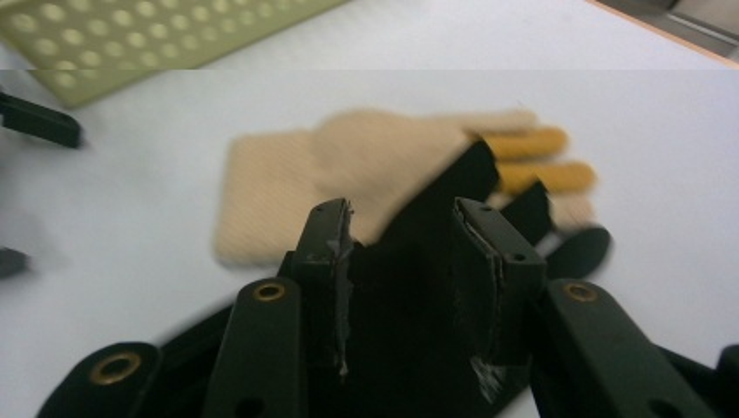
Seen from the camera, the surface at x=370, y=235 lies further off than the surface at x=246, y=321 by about 13.2 centimetres.
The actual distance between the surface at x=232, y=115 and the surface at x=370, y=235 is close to 13.6 centimetres.
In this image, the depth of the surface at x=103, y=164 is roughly 24.1 centimetres.
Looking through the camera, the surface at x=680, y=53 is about 27.3 centimetres away.
